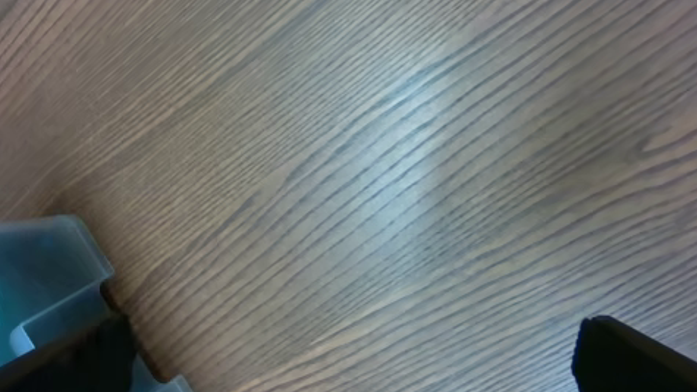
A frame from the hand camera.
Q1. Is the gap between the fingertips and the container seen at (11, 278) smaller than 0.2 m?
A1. no

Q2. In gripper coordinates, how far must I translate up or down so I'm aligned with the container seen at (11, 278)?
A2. 0.138 m down

